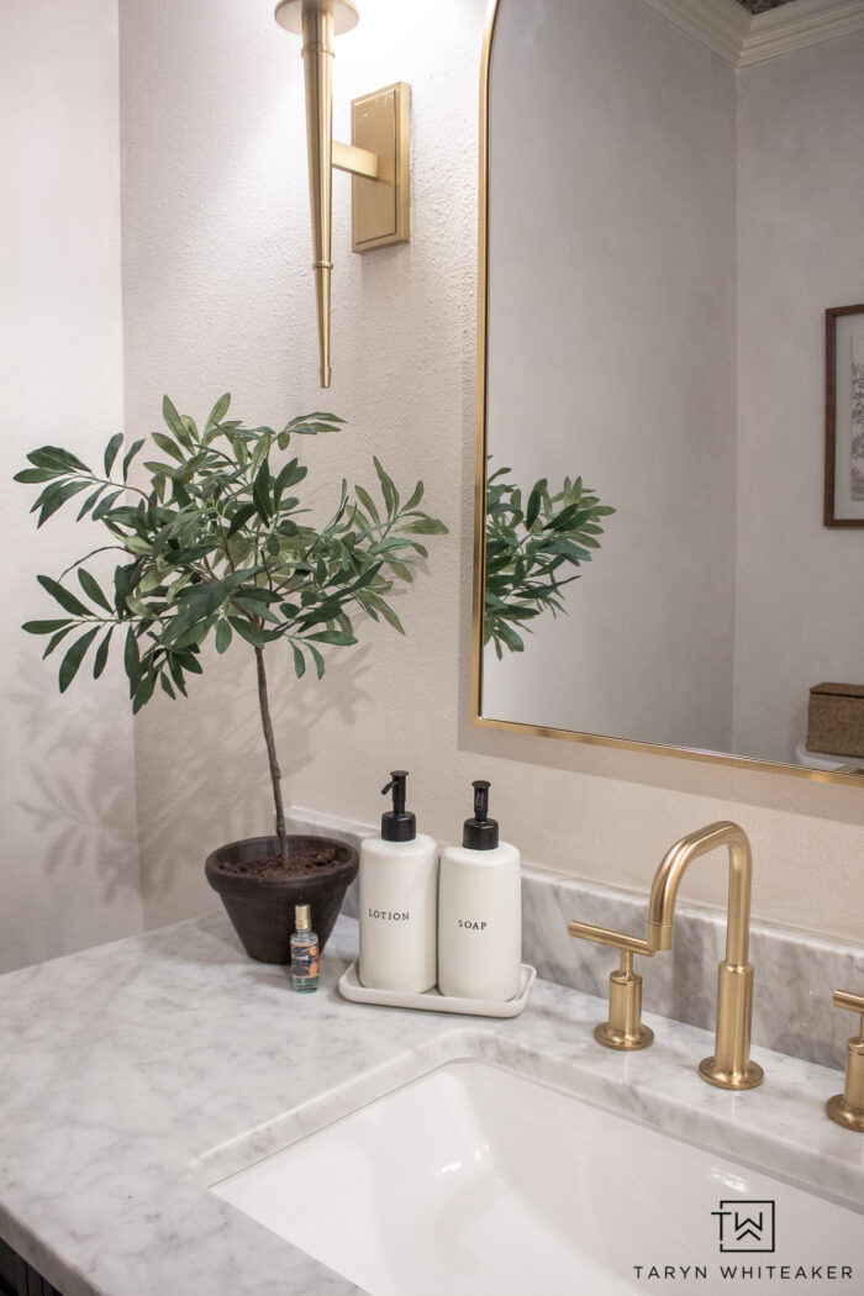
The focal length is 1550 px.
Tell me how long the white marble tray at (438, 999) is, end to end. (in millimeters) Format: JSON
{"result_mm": 169}
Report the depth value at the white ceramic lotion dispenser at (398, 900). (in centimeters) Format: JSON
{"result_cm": 140.6}
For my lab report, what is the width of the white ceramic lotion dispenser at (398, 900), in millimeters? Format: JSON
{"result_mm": 68}
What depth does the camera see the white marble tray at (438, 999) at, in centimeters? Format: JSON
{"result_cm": 139.8}
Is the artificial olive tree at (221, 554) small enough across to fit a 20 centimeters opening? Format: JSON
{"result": false}
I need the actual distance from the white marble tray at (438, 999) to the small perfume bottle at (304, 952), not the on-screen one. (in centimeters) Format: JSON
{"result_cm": 13.5}
